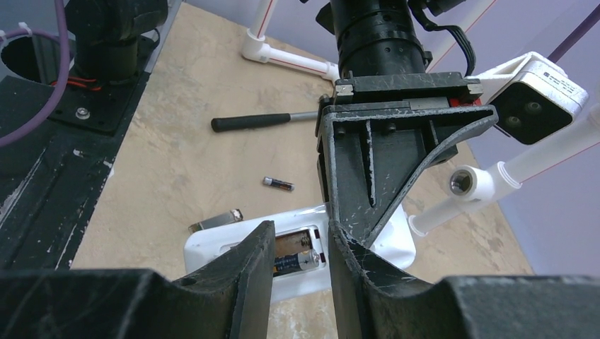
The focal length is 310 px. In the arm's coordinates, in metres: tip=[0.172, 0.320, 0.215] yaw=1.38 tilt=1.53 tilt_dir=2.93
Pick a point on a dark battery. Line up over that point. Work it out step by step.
Dark battery: pixel (301, 261)
Where the gripper would land: (212, 327)
Offset right in the picture ≈ 0.013 m
Offset up in the picture ≈ -0.003 m
Picture right, in the arm's axes = (cos(yaw), sin(yaw)) = (cos(1.38), sin(1.38)) = (0.190, 0.982)
Picture up, in the arm's axes = (-sin(yaw), cos(yaw)) = (-0.982, 0.190)
Move = offset right * picture right + offset up * picture up = 0.013 * (0.190, 0.982) + (-0.003) * (-0.982, 0.190) = (0.005, 0.012) m
Target = tip + move = (0.172, 0.320) + (0.005, 0.012) = (0.177, 0.332) m
Distance to move = sqrt(0.005^2 + 0.012^2) = 0.013 m
Lined up to begin with (within 0.02 m)? 0.013 < 0.02, so yes
